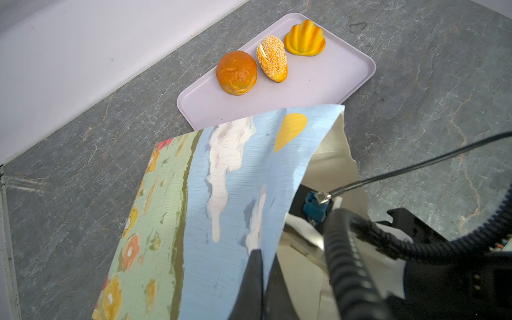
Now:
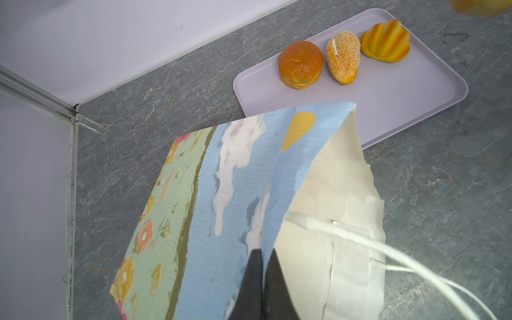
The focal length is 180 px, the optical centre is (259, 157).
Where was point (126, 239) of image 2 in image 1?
[87, 296]
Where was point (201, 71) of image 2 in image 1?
[142, 98]
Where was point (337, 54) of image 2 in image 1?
[266, 57]
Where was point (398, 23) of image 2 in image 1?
[310, 22]
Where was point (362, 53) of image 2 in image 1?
[287, 52]
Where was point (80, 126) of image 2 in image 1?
[8, 189]
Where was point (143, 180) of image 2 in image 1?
[97, 225]
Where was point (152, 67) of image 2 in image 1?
[87, 105]
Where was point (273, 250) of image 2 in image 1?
on the gripper
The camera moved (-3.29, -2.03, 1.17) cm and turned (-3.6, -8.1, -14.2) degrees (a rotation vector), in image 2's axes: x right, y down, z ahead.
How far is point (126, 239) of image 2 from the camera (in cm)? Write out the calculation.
Match in image 1: (87, 296)
Lens distortion: small, but non-square pixels can throw off triangulation
Estimated depth ~ 35.0 cm
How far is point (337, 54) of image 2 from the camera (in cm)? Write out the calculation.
Match in image 1: (266, 57)
Lens distortion: small, but non-square pixels can throw off triangulation
Estimated depth ~ 34.9 cm
